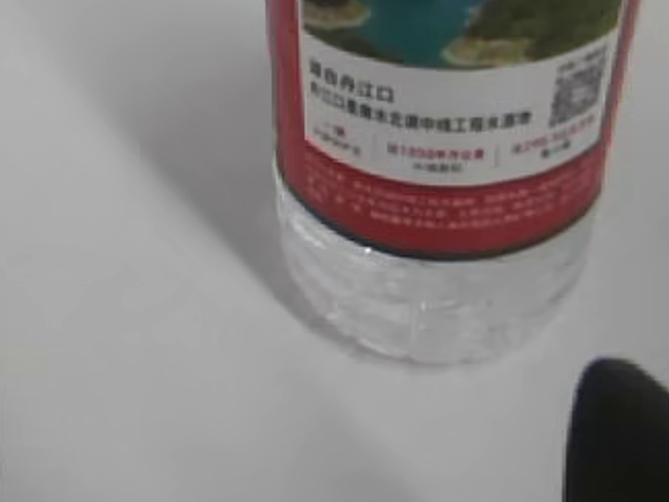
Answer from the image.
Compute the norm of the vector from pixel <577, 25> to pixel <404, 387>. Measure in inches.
3 inches
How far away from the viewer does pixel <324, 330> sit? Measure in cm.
21 centimeters
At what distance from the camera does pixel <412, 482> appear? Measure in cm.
18 centimeters
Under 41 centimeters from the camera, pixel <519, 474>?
Yes
